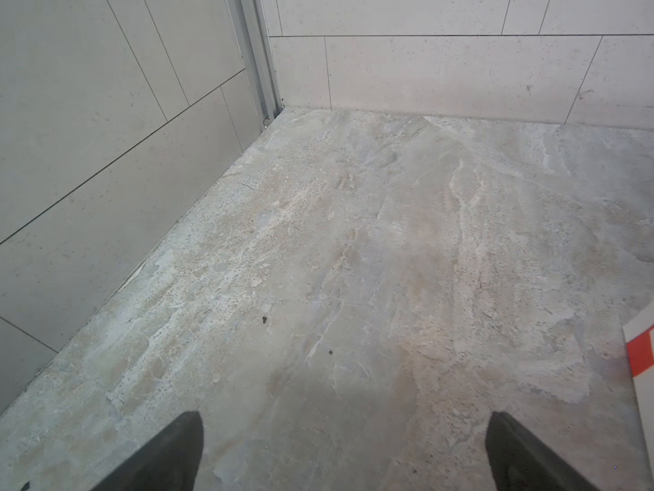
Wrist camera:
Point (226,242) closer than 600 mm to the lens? yes
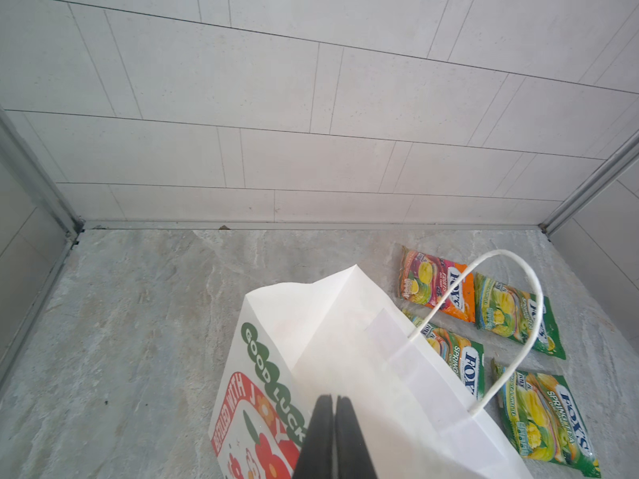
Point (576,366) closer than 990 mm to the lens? yes
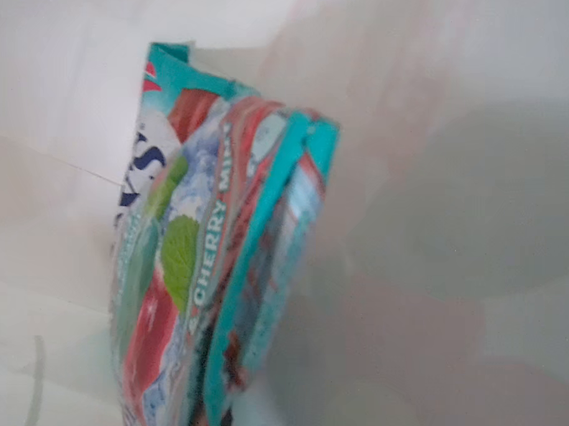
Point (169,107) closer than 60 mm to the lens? no
